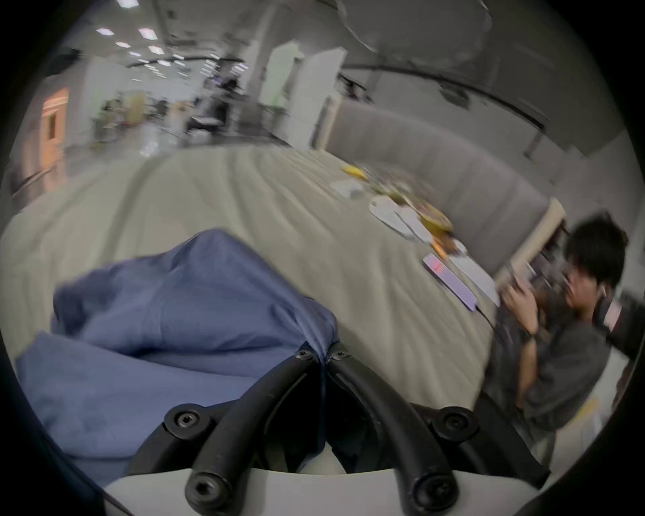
Operator: depth from camera for the surface at (467, 328)
In m, please.
Robot: 0.281 m.
Operator: The surface at (215, 171) is it farther from camera than the surface at (467, 239)? Reply YES or NO.
Robot: NO.
Operator: Let me know the depth of the surface at (278, 173). In m, please.
Robot: 0.504 m.
Operator: Compare the depth of the surface at (383, 116) and the surface at (198, 151). Which is farther?
Robot: The surface at (383, 116).
Operator: What's the distance to the surface at (250, 146) from the camera position? In m, please.
Robot: 0.662 m.
